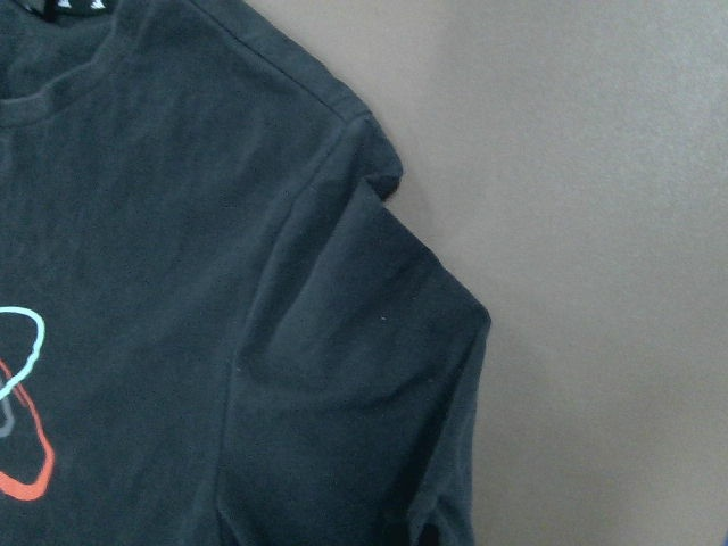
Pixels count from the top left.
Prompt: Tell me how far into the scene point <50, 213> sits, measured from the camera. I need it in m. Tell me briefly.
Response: 0.282m from the camera.

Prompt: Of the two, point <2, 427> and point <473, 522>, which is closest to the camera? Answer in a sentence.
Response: Point <473, 522> is the nearer one.

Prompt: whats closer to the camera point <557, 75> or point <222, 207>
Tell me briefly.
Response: Closer: point <557, 75>

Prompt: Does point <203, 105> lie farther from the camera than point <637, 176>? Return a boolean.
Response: true

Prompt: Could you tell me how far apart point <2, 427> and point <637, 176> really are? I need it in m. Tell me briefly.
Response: 0.341m

